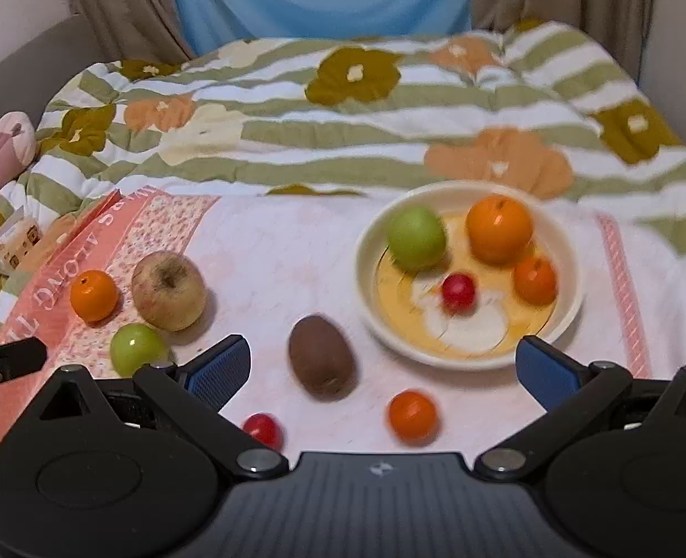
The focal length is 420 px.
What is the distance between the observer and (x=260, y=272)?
0.411 m

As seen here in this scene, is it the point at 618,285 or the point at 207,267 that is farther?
the point at 207,267

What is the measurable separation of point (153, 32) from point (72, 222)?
0.930 metres

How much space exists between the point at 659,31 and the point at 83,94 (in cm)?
191.1

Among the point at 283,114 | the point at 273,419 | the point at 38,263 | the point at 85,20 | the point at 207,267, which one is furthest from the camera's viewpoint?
the point at 85,20

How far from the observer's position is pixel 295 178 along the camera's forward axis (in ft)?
2.648

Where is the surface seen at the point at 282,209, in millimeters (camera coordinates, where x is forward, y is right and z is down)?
(467, -69, -78)

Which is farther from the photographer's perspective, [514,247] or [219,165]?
[219,165]

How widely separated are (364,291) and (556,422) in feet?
0.920

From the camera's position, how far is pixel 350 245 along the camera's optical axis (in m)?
0.411

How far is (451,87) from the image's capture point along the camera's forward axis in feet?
2.698

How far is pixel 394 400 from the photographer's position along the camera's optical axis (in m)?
0.282

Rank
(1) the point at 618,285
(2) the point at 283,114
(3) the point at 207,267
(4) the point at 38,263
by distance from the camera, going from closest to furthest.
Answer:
(1) the point at 618,285
(3) the point at 207,267
(4) the point at 38,263
(2) the point at 283,114

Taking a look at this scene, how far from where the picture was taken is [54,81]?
3.690 feet

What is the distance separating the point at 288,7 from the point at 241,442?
164.8cm

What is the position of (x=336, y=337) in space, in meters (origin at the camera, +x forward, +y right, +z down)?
(0.314, -0.005, 0.044)

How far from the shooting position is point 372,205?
45.2cm

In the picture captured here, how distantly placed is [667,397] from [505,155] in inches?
29.66

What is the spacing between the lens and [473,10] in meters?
1.112

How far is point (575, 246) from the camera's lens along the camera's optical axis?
0.321 meters

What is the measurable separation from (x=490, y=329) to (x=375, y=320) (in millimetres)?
94

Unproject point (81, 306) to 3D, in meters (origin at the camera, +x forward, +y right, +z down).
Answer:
(0.382, -0.279, 0.035)

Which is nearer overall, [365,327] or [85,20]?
[365,327]
